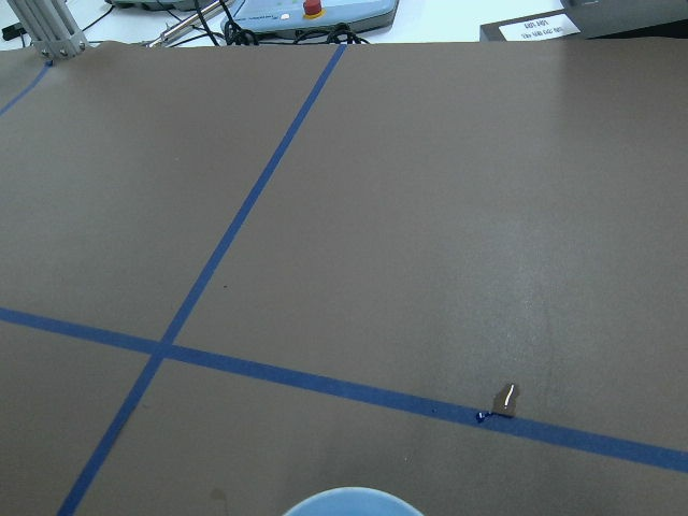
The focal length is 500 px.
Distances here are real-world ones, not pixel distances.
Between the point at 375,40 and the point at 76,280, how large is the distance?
22.48 inches

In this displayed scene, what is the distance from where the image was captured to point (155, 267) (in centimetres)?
38.6

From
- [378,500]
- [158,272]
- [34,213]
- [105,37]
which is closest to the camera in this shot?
[378,500]

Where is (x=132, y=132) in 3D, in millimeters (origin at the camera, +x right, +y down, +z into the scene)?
(-222, -129, 519)

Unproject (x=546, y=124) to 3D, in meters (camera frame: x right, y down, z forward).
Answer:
(0.169, -0.110, 0.413)

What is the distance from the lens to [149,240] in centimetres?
40.6

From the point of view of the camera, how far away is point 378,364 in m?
0.298

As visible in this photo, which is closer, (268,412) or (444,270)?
(268,412)

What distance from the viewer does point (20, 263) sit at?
0.416 metres

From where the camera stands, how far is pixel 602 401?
262mm

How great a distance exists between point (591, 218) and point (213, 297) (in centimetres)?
27.0

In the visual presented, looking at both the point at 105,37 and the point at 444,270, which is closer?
the point at 444,270

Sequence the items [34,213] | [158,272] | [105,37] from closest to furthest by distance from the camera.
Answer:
1. [158,272]
2. [34,213]
3. [105,37]

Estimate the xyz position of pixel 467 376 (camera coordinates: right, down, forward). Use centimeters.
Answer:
(7.0, 6.9, 28.4)

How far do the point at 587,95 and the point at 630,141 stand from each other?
2.72 inches

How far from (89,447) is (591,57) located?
0.515 m

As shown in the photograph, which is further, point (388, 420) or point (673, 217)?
point (673, 217)

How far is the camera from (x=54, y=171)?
1.632 feet

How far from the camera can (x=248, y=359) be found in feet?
1.038

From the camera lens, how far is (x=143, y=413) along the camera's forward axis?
305 mm

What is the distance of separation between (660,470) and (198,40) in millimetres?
896

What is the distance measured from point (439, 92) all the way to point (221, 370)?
12.65 inches

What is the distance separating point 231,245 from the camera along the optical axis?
1.266 ft
